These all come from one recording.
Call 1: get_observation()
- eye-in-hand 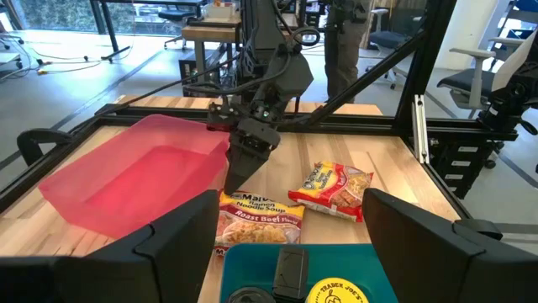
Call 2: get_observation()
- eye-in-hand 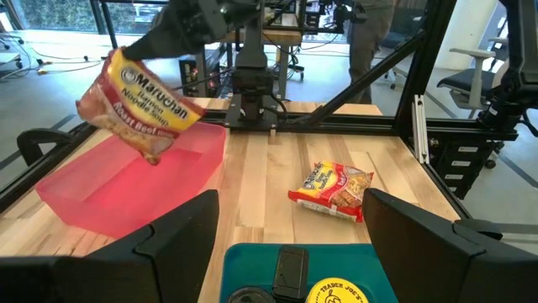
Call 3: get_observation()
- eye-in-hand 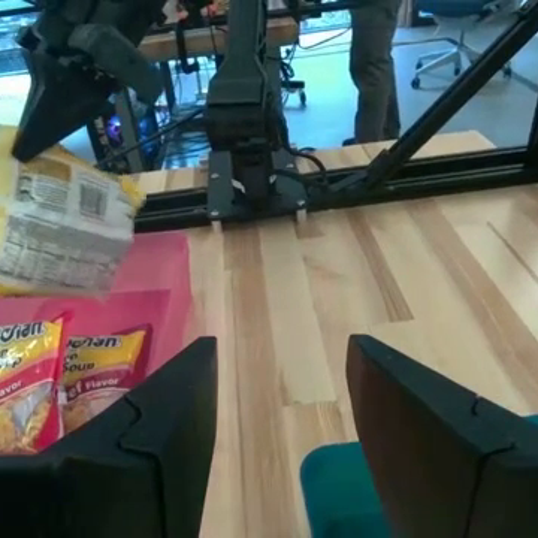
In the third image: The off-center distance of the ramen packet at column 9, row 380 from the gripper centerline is 174 millimetres to the left.
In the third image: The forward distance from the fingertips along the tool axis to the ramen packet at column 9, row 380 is 191 millimetres.
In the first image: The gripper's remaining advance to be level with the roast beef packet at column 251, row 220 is 208 millimetres.
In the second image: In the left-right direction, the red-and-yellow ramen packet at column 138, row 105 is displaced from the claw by 171 millimetres to the left.
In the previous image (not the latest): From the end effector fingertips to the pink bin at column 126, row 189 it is 442 millimetres.
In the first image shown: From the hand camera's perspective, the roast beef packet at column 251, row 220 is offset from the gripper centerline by 148 millimetres down.
